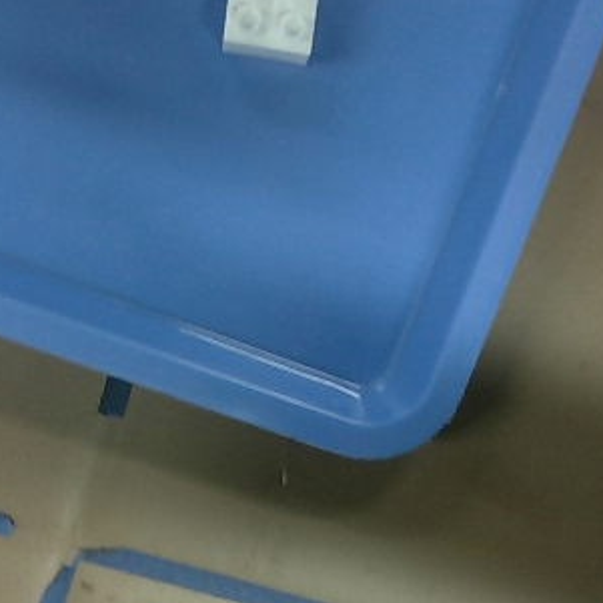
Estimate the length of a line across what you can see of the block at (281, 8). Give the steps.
Actual size ≈ 3.3 cm
Edge pixels: (226, 0), (315, 13)
Size in pixels = sqrt((315 - 226)^2 + (13 - 0)^2) = 90 px
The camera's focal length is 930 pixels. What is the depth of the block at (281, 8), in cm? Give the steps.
Depth = focal length * actual size / size in pixels = 930 * 3.3 / 90 = 34.1 cm
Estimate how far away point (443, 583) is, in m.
0.418
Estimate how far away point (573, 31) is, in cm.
35.3
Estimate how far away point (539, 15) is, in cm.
37.6
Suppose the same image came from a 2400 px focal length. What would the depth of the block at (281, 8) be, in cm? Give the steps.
Depth = focal length * actual size / size in pixels = 2400 * 3.3 / 90 = 88.0 cm
